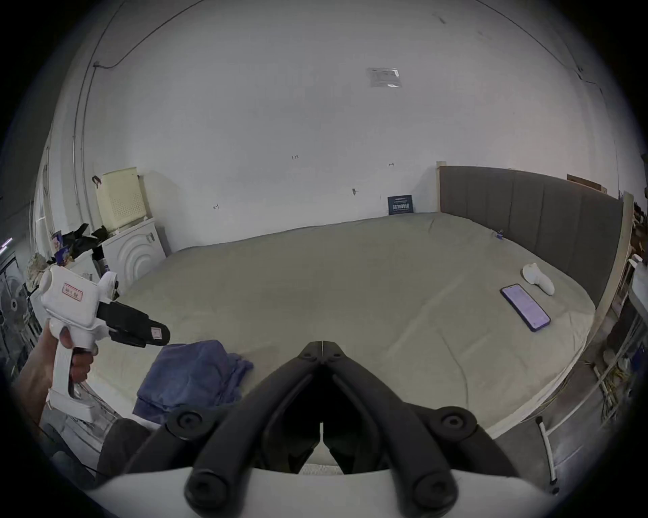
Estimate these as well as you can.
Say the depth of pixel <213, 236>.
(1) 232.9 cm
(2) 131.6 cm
(2)
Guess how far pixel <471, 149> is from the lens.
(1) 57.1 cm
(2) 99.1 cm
(2)
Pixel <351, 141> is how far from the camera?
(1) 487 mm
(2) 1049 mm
(2)
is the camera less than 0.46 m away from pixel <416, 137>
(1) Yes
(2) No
(2)
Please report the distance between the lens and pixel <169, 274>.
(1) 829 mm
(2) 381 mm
(1)
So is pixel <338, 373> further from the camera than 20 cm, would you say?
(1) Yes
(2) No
(2)
